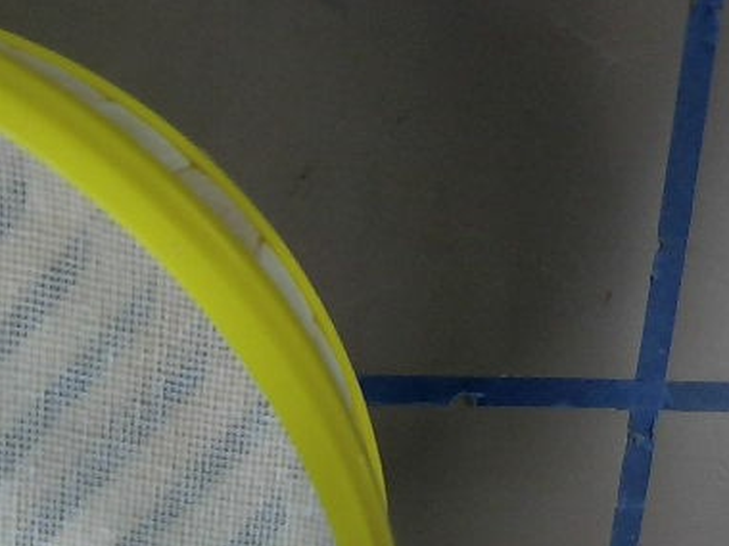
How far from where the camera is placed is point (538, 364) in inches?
11.11

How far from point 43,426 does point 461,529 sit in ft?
0.58

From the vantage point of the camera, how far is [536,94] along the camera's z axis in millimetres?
262

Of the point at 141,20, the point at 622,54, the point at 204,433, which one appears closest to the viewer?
the point at 204,433

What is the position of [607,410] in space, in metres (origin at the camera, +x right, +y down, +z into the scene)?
(0.077, 0.044, 0.289)

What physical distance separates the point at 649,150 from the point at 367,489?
0.591 feet

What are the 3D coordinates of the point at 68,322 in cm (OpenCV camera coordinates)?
(-5.0, 0.8, 14.8)

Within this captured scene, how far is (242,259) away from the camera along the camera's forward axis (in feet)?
0.39

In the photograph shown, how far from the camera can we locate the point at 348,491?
0.405 ft

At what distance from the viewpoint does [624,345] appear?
285 mm

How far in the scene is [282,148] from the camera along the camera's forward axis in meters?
0.26

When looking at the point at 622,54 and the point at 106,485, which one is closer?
the point at 106,485

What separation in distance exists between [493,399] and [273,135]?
10.7 cm

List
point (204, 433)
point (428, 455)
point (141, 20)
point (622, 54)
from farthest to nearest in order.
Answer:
1. point (428, 455)
2. point (622, 54)
3. point (141, 20)
4. point (204, 433)

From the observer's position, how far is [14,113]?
11.0 centimetres

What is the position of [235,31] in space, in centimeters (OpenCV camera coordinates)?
(-3.6, -6.7, 24.6)

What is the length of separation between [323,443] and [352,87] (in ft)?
0.50

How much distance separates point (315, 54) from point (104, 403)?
13.3 centimetres

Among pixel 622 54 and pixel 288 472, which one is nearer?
pixel 288 472

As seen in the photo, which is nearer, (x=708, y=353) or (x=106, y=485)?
(x=106, y=485)

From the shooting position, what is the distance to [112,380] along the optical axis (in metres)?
0.15

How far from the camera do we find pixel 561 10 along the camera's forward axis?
0.26 meters
